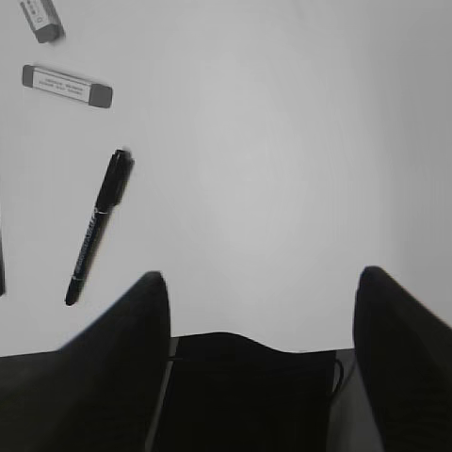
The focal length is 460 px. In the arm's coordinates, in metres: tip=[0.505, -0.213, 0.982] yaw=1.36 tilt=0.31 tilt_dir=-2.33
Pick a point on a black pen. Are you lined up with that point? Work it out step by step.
Black pen: pixel (120, 165)
Where the gripper would land: (337, 169)
Error right in the picture ≈ -0.154 m
Error up in the picture ≈ -0.001 m
Picture right, in the arm's axes = (cos(yaw), sin(yaw)) = (cos(1.36), sin(1.36)) = (0.209, 0.978)
Picture up, in the arm's axes = (-sin(yaw), cos(yaw)) = (-0.978, 0.209)
Move = error right · picture right + error up · picture up = -0.154 · (0.209, 0.978) + (-0.001) · (-0.978, 0.209) = (-0.031, -0.151) m
Goal = tip + move = (0.505, -0.213) + (-0.031, -0.151) = (0.474, -0.364) m
Length of the move = √((-0.031)² + (-0.151)²) = 0.154 m
Lined up (within 0.02 m)? 0.154 ≥ 0.02, so no
